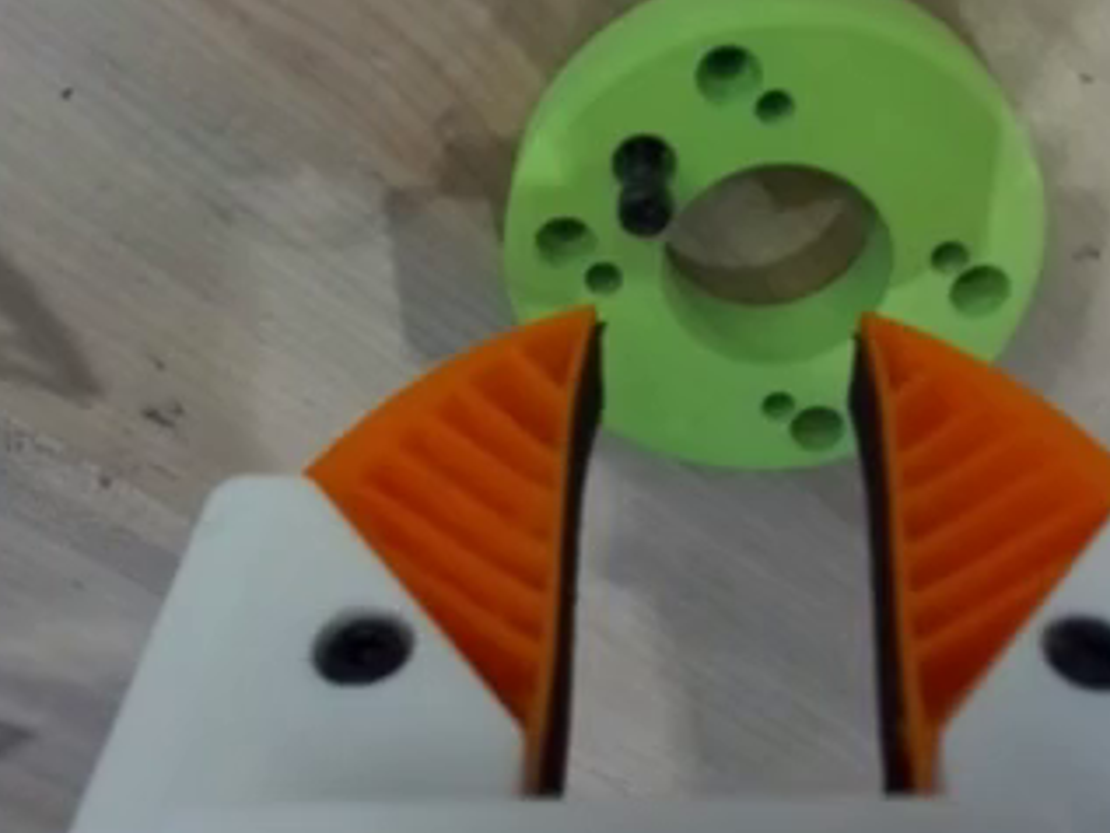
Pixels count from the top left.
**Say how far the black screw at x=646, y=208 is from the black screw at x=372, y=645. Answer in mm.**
Around 110 mm.

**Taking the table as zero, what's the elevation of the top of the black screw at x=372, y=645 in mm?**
It reaches 133 mm.

